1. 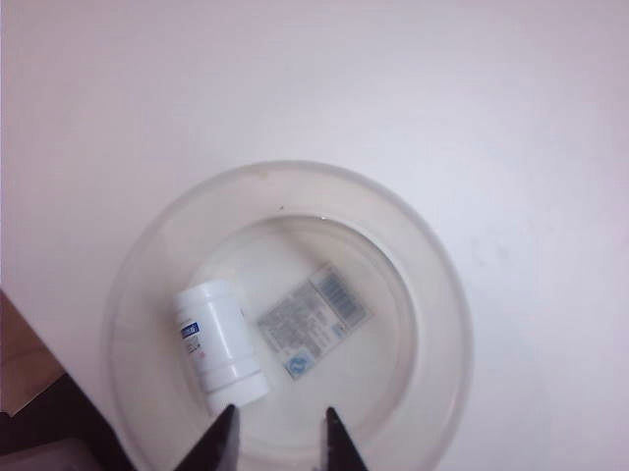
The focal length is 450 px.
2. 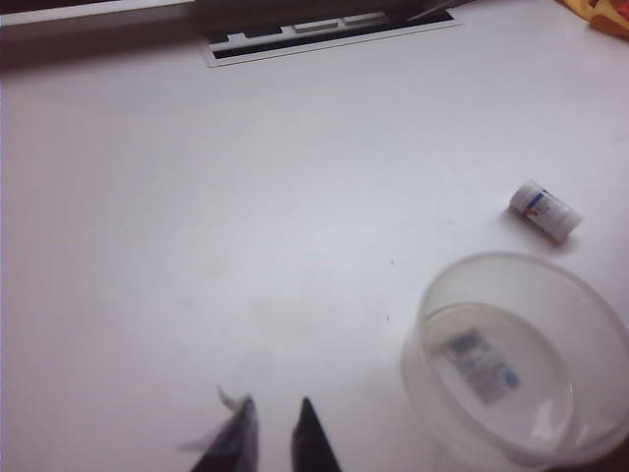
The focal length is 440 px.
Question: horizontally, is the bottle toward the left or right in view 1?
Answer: Left.

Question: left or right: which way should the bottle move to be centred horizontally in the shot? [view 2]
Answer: Left.

